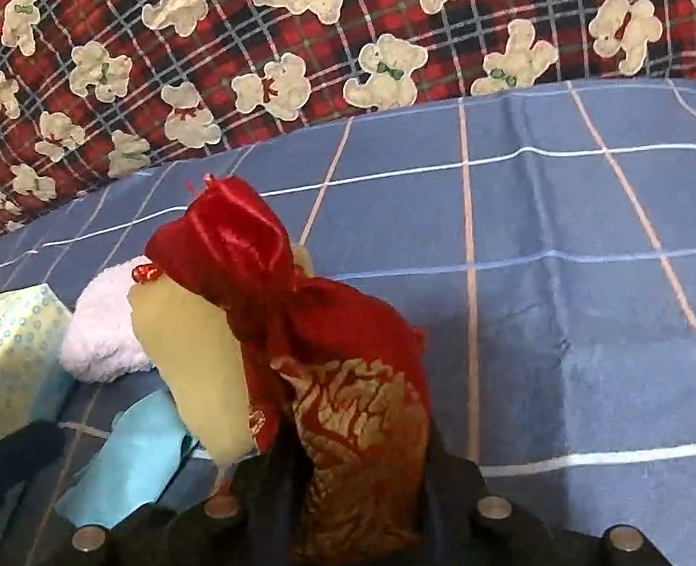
### Is the gap between the camera and the point at (637, 293) smaller than 7 cm?
No

### The point at (465, 311) — depth?
~17.0 cm

### the depth at the point at (180, 309)?
~12.0 cm

### Between the point at (180, 309) and the point at (362, 280), how far is it?
~9.9 cm

### Does the camera see the point at (521, 527) from a shorter distance than the point at (362, 280)?
Yes

### Measured from the camera, is the point at (25, 69) farther than the point at (400, 285)?
Yes

